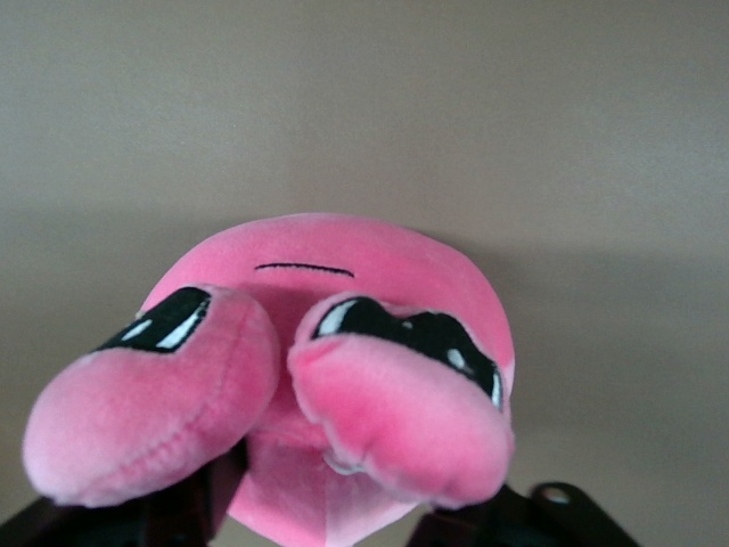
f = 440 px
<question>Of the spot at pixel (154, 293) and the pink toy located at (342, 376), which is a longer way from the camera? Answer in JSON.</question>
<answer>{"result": "spot at pixel (154, 293)"}</answer>
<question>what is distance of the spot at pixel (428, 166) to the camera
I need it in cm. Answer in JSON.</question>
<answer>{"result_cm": 25.8}</answer>
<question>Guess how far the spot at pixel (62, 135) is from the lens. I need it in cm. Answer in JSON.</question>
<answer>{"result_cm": 27.2}</answer>
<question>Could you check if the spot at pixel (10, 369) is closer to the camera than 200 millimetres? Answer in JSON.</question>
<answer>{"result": false}</answer>
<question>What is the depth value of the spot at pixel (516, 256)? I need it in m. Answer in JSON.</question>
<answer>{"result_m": 0.263}</answer>
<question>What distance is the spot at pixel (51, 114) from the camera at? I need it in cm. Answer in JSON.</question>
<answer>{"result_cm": 27.0}</answer>
